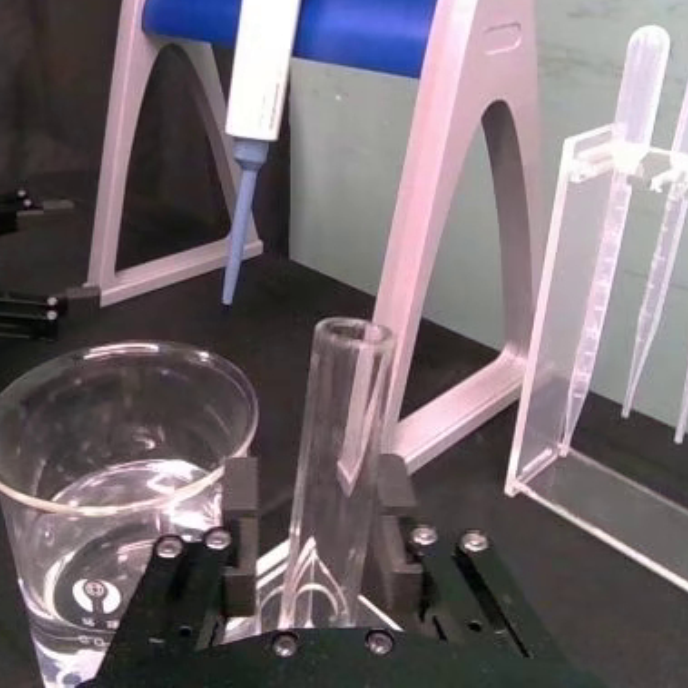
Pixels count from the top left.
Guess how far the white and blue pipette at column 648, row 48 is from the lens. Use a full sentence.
The picture puts the white and blue pipette at column 648, row 48 at a depth of 27.4 centimeters.
